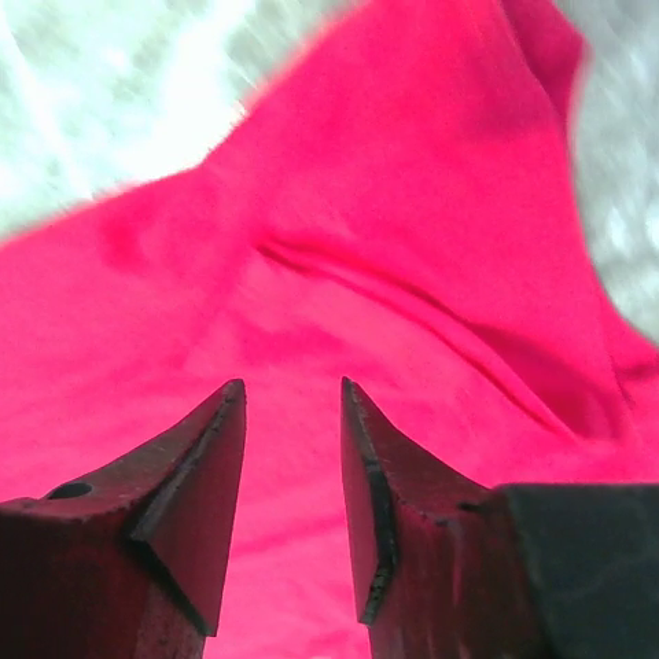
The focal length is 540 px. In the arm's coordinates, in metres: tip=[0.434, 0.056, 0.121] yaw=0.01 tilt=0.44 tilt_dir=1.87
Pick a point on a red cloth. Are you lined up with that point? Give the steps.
Red cloth: at (379, 232)
Going straight down, the gripper lands at: (332, 266)
Gap right in the image ≈ 0.020 m
Gap up in the image ≈ 0.017 m
Image right, in the arm's axes = (cos(yaw), sin(yaw)) = (cos(0.01), sin(0.01)) = (1.000, 0.010)
Image up, in the arm's axes = (-sin(yaw), cos(yaw)) = (-0.010, 1.000)
Move = gap right × image right + gap up × image up = 0.020 × (1.000, 0.010) + 0.017 × (-0.010, 1.000) = (0.020, 0.017) m
Target = tip + move = (0.434, 0.056) + (0.020, 0.017) = (0.454, 0.073) m
Distance to move = √(0.020² + 0.017²) = 0.026 m
Lined up (within 0.02 m)? 0.026 ≥ 0.02, so no
